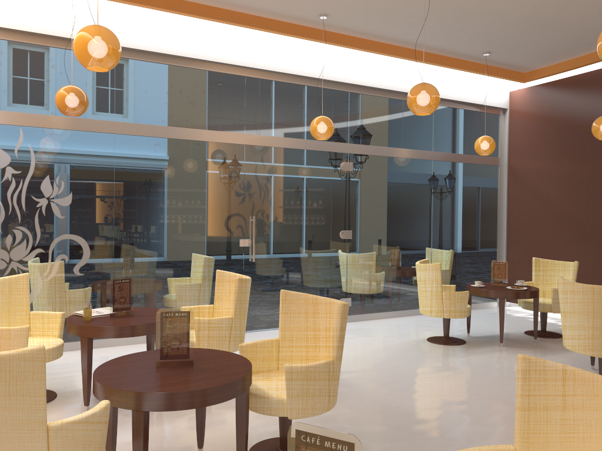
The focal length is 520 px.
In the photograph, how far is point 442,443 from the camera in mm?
3580

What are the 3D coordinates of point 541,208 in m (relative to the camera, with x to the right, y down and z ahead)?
(3.96, -0.29, 8.60)

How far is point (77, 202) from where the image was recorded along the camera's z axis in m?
5.91

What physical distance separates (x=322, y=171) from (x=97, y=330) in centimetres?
421

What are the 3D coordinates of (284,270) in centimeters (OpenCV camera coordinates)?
(-22, 62, 719)

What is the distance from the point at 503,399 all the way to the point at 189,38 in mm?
5276

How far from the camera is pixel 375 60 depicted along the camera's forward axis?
7.68m

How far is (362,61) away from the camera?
25.1ft

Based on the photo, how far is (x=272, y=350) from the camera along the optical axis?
3.67 meters

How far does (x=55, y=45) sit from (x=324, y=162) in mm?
3665

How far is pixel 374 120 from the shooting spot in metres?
7.88

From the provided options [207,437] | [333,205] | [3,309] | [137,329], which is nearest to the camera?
[207,437]

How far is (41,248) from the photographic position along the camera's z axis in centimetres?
575

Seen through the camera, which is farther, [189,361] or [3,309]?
[3,309]

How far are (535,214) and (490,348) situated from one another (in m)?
3.38

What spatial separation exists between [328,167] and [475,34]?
2638mm

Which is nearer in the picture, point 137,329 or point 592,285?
point 137,329

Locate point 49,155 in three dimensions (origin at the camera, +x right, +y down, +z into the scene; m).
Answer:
(-2.78, -0.78, 5.77)

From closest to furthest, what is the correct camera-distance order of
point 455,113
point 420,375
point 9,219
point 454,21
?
point 420,375, point 9,219, point 454,21, point 455,113

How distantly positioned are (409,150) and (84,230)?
4901 mm

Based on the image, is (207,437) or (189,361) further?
(207,437)

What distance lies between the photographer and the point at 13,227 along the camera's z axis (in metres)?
5.61

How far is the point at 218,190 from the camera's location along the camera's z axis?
22.0 feet
